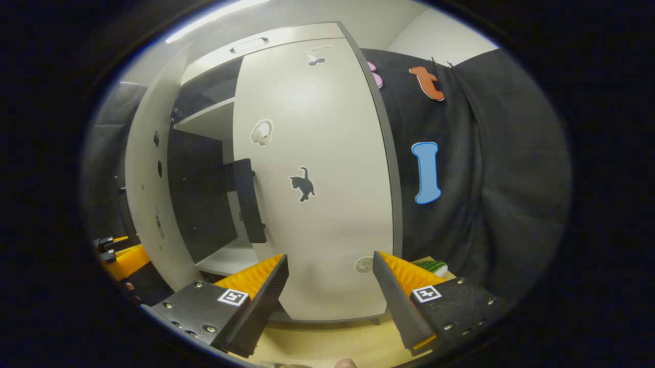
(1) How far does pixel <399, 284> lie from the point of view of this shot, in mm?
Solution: Around 83 mm.
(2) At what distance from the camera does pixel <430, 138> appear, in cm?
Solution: Close to 58.3 cm.
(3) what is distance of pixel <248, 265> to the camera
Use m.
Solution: I'd estimate 0.328 m.
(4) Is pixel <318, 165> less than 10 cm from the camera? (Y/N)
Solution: N
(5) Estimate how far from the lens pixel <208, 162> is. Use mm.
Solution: That's 453 mm.
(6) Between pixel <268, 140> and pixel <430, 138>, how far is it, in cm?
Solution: Roughly 65.6 cm in a straight line.
